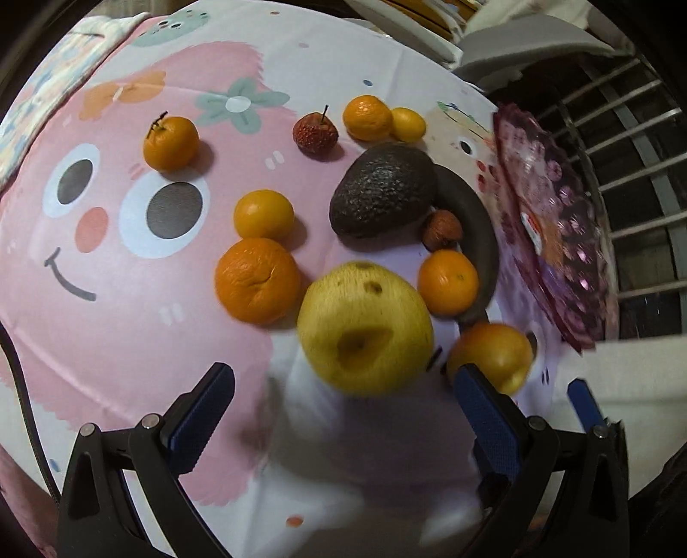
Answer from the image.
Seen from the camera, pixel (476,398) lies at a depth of 86mm.
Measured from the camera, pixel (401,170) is 139mm away.
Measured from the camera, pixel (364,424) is 163mm away.
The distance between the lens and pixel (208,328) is 141mm.
